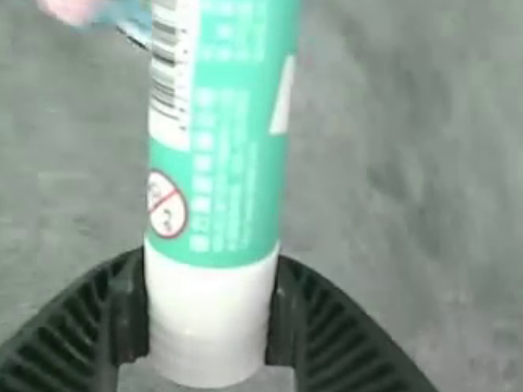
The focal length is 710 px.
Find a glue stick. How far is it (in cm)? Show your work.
Position in the image: (217, 68)
Edge pixels: (150, 79), (290, 92)
Apparent size = √((290 - 150)² + (92 - 79)²) = 141 px
Physical size ≈ 2.0 cm
Distance = focal length × physical size / apparent size = 710 × 2.0 / 141 = 10.1 cm
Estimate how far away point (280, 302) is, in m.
0.120
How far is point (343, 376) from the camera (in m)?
0.098
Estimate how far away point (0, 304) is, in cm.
23.6
